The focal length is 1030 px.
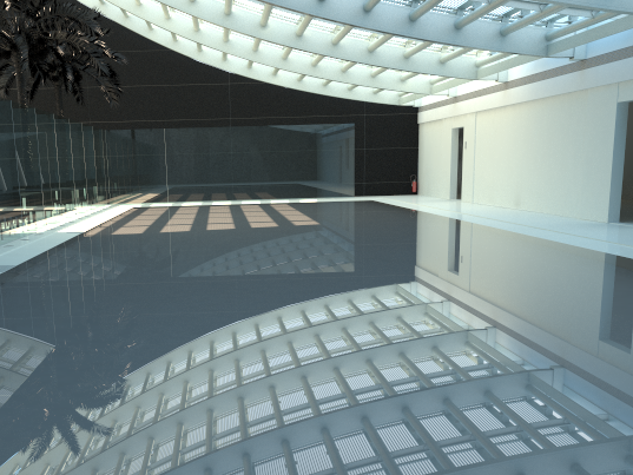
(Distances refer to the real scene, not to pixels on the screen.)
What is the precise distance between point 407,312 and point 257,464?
5172 mm

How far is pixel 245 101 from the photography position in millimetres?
41492

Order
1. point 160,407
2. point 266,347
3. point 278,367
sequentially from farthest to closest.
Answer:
point 266,347, point 278,367, point 160,407

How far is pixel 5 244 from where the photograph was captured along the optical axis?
1968cm

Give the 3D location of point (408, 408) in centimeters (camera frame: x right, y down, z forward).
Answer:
(53, 96, 589)

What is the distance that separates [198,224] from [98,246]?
6760 mm

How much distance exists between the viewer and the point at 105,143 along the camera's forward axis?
130 feet

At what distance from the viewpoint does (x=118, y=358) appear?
25.1ft

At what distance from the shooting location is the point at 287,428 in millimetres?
5462

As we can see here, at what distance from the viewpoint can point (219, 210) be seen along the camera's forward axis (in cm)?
3366

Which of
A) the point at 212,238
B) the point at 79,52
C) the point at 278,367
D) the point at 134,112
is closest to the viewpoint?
the point at 278,367

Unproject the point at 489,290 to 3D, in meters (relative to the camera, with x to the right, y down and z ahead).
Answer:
(1.86, 0.57, 11.38)

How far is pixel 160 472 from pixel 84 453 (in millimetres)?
561

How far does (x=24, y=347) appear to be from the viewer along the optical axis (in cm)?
826

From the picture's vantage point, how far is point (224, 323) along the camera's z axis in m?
9.35

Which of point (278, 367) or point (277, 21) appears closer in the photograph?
point (278, 367)

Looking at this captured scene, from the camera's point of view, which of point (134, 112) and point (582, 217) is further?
point (134, 112)

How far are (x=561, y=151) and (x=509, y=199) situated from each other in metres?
4.30

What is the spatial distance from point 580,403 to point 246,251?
11685 mm

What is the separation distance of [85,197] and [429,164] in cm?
1360

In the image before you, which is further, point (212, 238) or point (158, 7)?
point (158, 7)

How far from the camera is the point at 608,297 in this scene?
10.6m

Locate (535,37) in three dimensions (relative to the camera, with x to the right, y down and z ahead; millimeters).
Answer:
(4504, -3967, 23335)
